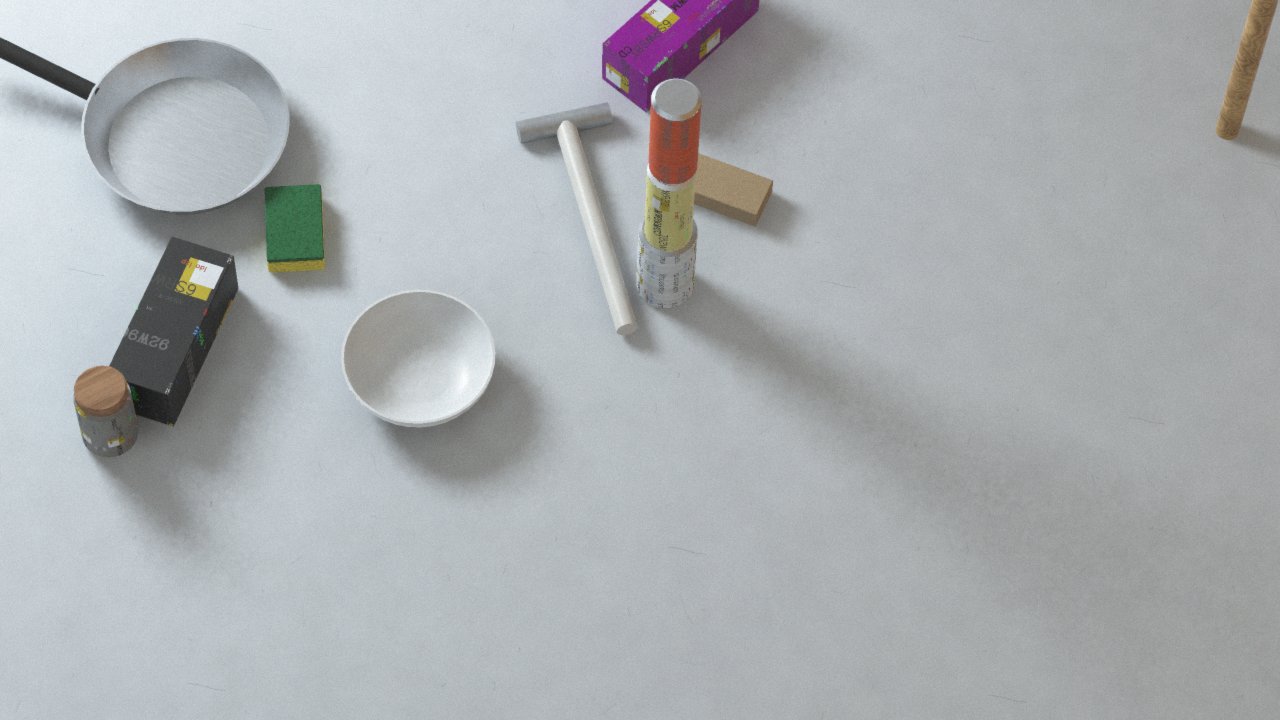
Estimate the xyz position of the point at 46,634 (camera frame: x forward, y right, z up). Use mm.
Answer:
(3930, -641, -296)

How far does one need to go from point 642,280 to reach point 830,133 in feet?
1.054

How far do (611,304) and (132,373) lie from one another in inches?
21.45

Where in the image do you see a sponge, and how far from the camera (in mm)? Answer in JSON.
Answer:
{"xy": [294, 228], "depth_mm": 4157}

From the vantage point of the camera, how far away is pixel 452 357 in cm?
410.5

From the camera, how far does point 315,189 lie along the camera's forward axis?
418.3 centimetres

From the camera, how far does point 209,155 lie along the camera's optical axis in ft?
13.886

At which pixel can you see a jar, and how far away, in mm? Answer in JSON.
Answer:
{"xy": [105, 411], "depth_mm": 3947}

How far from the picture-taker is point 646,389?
4.095 metres

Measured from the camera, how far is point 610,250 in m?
4.157

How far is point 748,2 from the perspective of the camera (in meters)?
4.312

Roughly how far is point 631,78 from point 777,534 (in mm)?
594

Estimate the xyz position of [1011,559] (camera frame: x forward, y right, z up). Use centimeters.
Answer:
(399.9, 40.8, -21.9)

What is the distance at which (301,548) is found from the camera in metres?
3.988

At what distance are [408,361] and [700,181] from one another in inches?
15.87

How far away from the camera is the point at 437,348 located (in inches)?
161.82

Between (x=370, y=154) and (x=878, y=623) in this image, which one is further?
(x=370, y=154)

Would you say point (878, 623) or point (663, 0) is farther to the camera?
point (663, 0)
